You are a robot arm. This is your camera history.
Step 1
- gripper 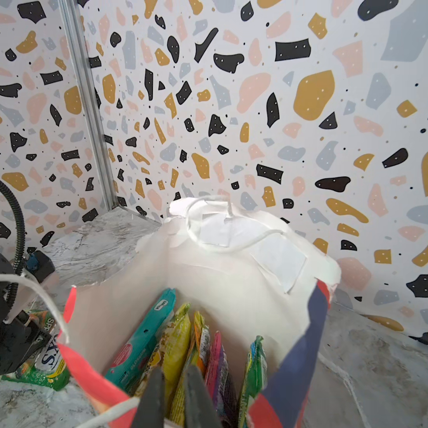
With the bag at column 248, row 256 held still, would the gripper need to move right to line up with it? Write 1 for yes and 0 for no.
1
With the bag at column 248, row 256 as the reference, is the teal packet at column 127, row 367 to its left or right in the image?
Left.
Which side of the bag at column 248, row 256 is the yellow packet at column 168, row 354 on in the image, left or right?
Left.
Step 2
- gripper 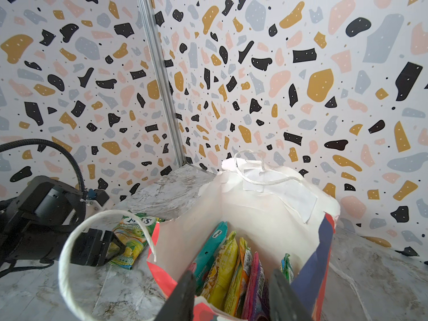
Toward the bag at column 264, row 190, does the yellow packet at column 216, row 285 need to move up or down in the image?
Up.
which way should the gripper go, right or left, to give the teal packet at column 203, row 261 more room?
Right.
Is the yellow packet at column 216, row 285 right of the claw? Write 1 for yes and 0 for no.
0
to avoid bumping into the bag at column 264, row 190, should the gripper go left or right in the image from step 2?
Left.
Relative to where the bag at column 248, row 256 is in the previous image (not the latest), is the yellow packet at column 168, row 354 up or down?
Down.
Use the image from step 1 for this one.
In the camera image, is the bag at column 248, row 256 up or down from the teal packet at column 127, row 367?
Up.
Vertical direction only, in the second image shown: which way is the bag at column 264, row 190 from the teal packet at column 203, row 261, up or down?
Up.
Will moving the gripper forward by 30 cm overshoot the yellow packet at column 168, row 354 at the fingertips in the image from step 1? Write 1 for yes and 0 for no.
1
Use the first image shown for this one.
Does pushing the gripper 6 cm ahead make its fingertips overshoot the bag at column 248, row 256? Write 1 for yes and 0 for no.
0
